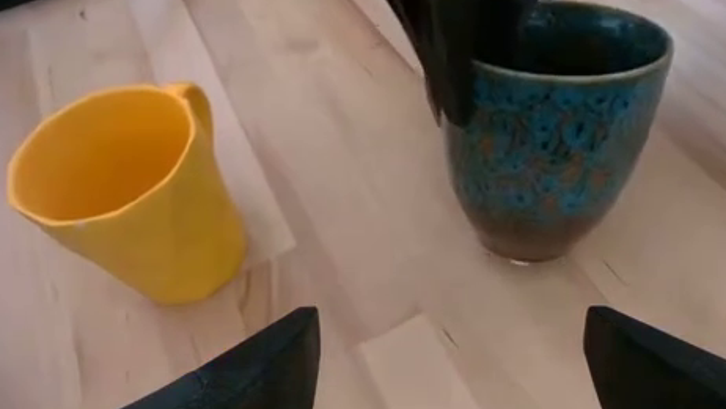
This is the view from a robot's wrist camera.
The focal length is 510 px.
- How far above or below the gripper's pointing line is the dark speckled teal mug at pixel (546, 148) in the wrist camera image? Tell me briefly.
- Should be 1.6 cm up.
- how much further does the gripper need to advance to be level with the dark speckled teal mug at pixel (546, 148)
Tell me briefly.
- It's 11.5 cm.
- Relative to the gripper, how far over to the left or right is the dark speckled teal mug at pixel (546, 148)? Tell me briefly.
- Just about 4.5 cm to the right.
